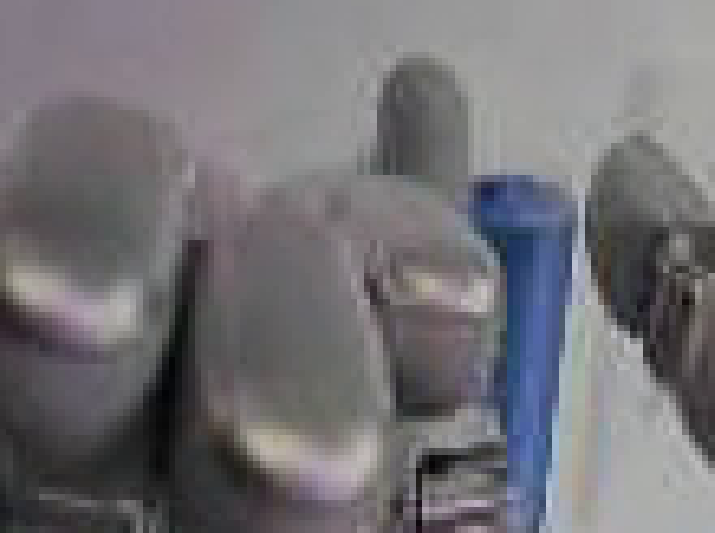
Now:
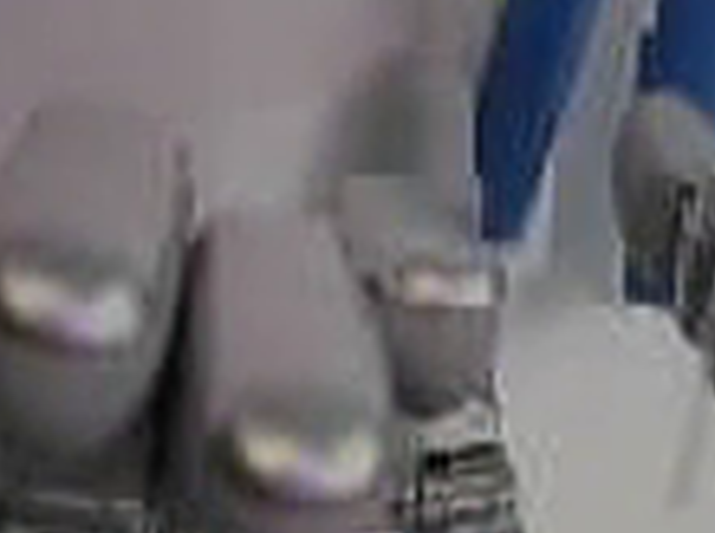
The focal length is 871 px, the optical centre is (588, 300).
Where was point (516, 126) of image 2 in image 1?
hidden
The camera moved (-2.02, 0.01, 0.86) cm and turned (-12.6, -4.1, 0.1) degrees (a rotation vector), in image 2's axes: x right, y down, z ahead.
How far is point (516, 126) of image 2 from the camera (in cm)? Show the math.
Same point in image 1: hidden, so can't triangulate
Depth ~ 14.6 cm
